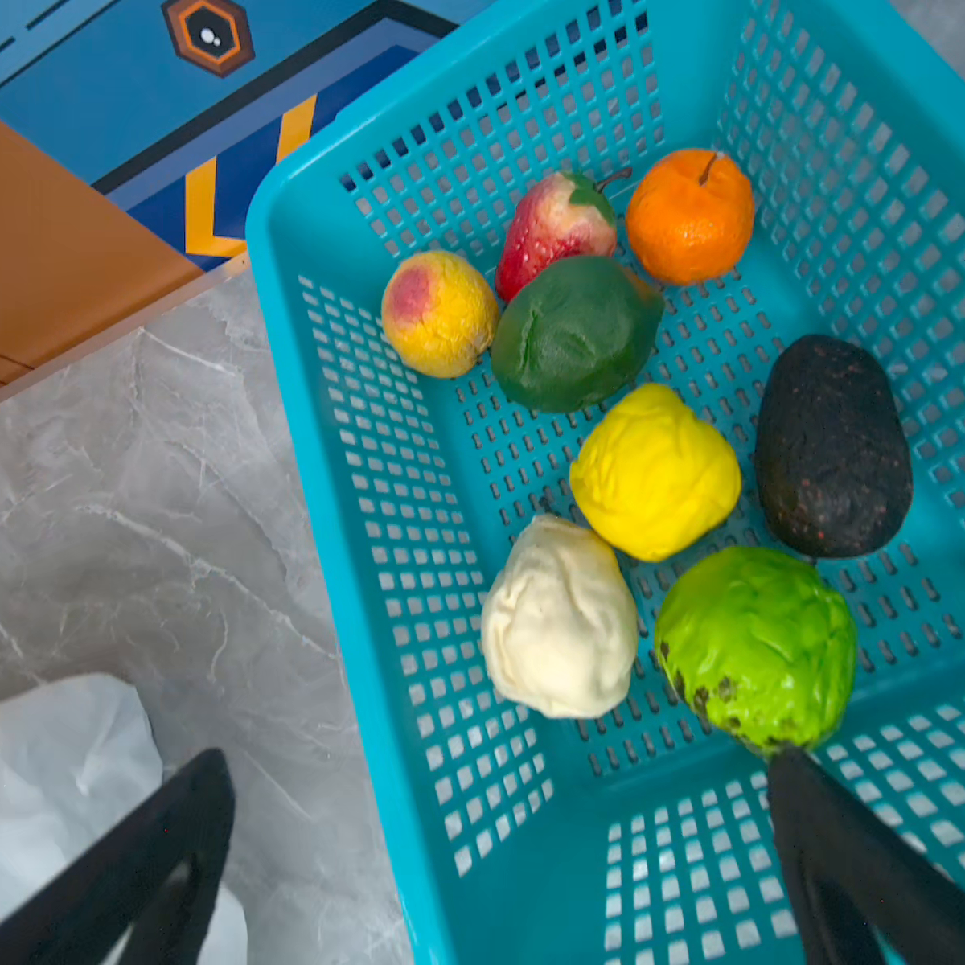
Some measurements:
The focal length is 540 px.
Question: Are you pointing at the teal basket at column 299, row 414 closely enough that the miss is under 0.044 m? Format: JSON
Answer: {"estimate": false}

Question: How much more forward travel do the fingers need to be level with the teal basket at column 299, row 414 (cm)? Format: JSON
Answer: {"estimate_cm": 15.4}

